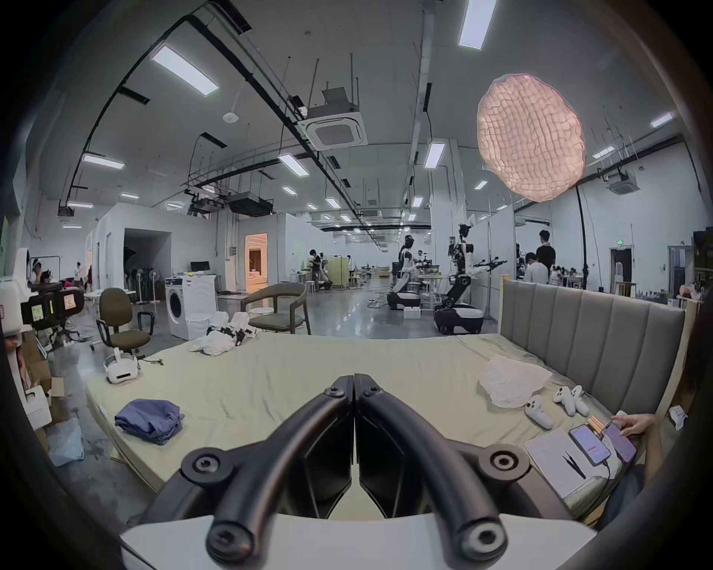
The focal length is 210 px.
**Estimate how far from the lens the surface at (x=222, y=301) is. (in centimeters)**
Roughly 574.3 centimeters.

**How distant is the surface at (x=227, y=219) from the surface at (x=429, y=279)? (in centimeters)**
Roughly 742.3 centimeters.

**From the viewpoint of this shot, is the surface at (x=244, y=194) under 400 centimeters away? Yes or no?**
No.

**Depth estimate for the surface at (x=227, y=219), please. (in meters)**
Roughly 6.892 meters.

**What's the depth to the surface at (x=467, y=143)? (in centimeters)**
Roughly 530.4 centimeters.

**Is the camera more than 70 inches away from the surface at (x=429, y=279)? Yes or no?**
Yes.

